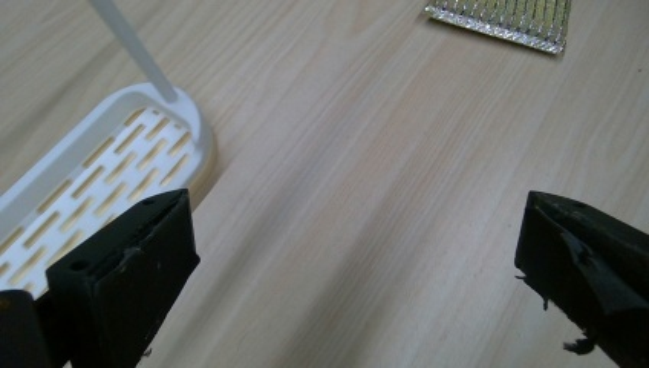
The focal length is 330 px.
Checking the point at (x=432, y=335) against the point at (x=326, y=26), the farther from the camera turns out to be the point at (x=326, y=26).
Checking the point at (x=55, y=54) against the point at (x=120, y=109), the farther from the camera turns out to be the point at (x=55, y=54).
From where the picture was taken, the point at (x=129, y=147) is about 19 centimeters away.
The Euclidean distance from the point at (x=432, y=335) to the point at (x=55, y=54) measures 30 centimeters.
